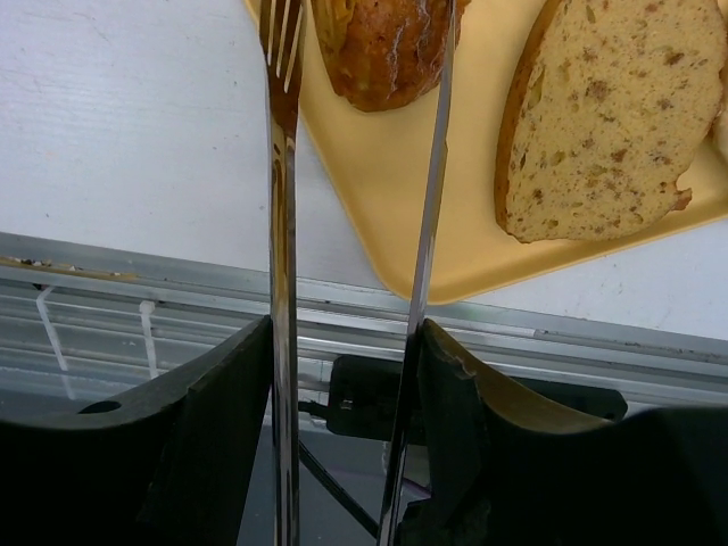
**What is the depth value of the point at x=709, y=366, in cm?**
29.3

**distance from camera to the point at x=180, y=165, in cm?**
23.3

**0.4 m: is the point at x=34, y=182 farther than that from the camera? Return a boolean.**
false

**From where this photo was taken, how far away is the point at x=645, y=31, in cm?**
16.7

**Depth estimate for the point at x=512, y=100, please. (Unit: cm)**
19.5

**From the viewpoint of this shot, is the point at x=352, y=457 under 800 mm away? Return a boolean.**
true

